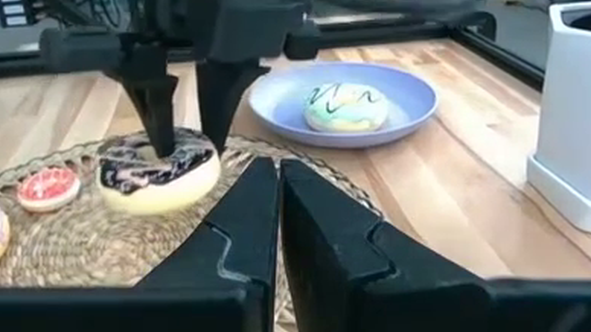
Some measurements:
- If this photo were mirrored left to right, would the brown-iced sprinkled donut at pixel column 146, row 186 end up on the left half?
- No
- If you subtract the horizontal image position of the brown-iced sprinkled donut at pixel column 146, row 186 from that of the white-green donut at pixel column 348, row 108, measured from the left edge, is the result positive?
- Yes
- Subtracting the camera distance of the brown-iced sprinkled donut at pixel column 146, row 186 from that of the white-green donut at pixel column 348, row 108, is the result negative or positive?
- Positive
